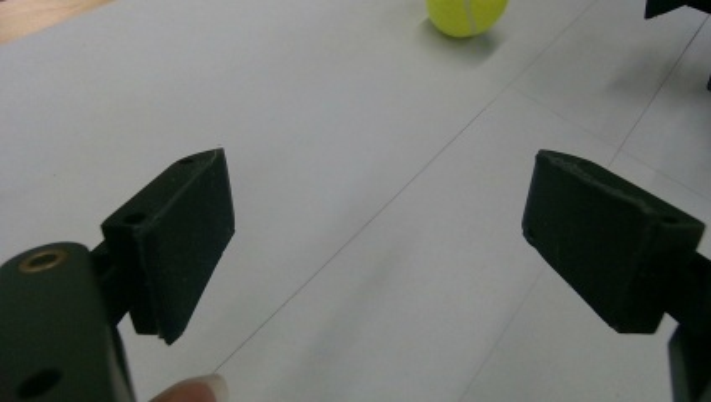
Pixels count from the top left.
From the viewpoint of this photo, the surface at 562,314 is 19.3 centimetres away.
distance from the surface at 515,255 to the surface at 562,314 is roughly 3.8 centimetres
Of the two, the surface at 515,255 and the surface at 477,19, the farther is the surface at 477,19.
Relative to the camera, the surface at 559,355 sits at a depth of 18.1 centimetres.
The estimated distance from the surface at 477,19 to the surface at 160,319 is 30.0 centimetres.
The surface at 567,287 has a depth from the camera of 20.2 centimetres.
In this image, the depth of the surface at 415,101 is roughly 27.2 centimetres.
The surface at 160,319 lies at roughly 7.1 centimetres from the camera.
